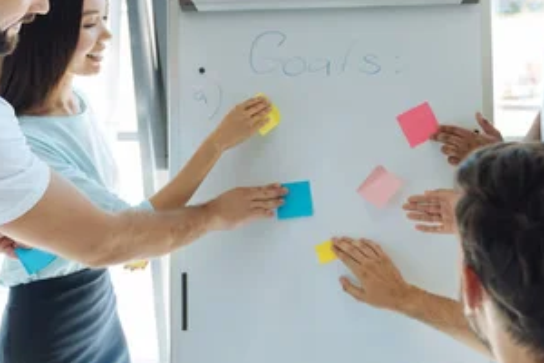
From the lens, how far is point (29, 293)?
1.73 meters

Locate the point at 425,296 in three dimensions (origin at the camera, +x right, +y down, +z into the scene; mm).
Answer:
(316, 237, 1501)

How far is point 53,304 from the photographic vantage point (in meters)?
1.74

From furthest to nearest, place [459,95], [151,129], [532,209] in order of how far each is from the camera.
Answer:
1. [151,129]
2. [459,95]
3. [532,209]

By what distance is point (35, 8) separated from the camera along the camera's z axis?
4.47 feet

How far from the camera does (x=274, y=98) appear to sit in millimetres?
1623

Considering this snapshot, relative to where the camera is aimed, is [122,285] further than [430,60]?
Yes

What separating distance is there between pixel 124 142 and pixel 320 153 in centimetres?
137

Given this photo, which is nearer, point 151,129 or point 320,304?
point 320,304

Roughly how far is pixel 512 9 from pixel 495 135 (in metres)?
0.93

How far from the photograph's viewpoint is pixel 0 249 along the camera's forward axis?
5.39ft

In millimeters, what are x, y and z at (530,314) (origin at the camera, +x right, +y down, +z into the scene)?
(280, 144, 780)

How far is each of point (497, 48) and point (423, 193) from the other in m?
1.03

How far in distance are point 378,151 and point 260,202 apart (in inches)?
11.0

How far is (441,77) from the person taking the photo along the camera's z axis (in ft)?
5.18

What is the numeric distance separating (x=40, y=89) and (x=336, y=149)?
26.6 inches

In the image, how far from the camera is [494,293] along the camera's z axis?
806 mm

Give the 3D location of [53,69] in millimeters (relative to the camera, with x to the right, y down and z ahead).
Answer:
(-488, -252, 1697)

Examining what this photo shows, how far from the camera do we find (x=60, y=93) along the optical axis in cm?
174

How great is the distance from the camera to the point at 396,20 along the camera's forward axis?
5.23 ft

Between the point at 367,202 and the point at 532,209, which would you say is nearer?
the point at 532,209

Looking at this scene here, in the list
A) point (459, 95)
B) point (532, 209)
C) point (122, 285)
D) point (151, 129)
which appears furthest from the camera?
point (122, 285)

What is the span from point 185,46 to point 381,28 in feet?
1.44
